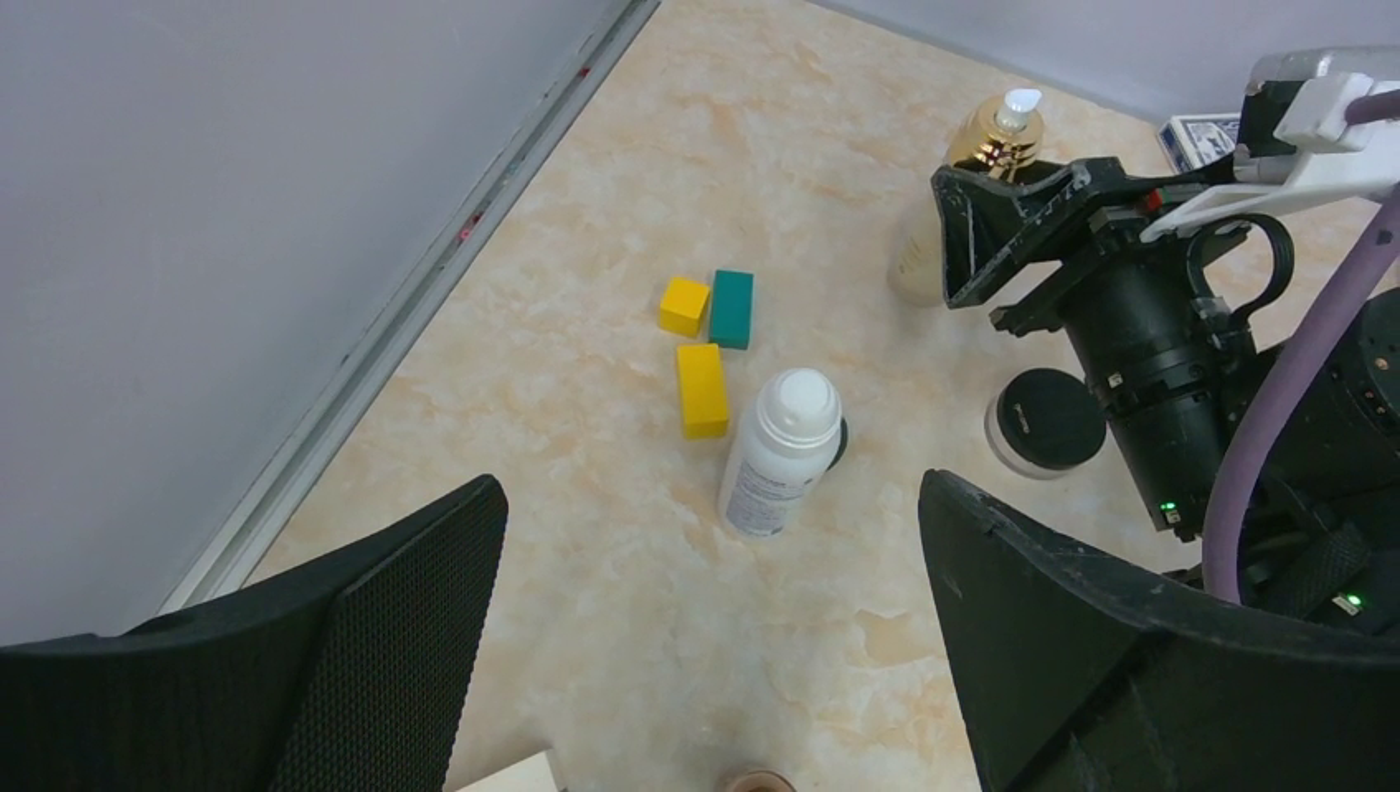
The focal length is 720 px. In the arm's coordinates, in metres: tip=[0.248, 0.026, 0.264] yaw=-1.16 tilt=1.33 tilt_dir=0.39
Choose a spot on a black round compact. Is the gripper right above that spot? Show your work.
Black round compact: pixel (1047, 429)
Going straight down, the gripper lands at: (675, 647)
Error right in the picture ≈ 0.211 m
Error up in the picture ≈ 0.117 m
Picture right, in the arm's axes = (cos(yaw), sin(yaw)) = (cos(-1.16), sin(-1.16)) = (0.399, -0.917)
Picture up, in the arm's axes = (-sin(yaw), cos(yaw)) = (0.917, 0.399)
Move = error right × picture right + error up × picture up = 0.211 × (0.399, -0.917) + 0.117 × (0.917, 0.399) = (0.191, -0.147) m
Goal = tip + move = (0.248, 0.026) + (0.191, -0.147) = (0.439, -0.121) m
Distance to move = √(0.191² + (-0.147)²) = 0.241 m
Lined up (within 0.02 m)? 0.241 ≥ 0.02, so no
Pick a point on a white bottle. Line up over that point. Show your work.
White bottle: pixel (789, 424)
Going straight down, the gripper lands at: (675, 647)
Error right in the picture ≈ 0.037 m
Error up in the picture ≈ 0.060 m
Picture right, in the arm's axes = (cos(yaw), sin(yaw)) = (cos(-1.16), sin(-1.16)) = (0.399, -0.917)
Picture up, in the arm's axes = (-sin(yaw), cos(yaw)) = (0.917, 0.399)
Move = error right × picture right + error up × picture up = 0.037 × (0.399, -0.917) + 0.060 × (0.917, 0.399) = (0.070, -0.010) m
Goal = tip + move = (0.248, 0.026) + (0.070, -0.010) = (0.318, 0.016) m
Distance to move = √(0.070² + (-0.010)²) = 0.071 m
Lined up before the move (within 0.02 m)? 0.071 ≥ 0.02, so no
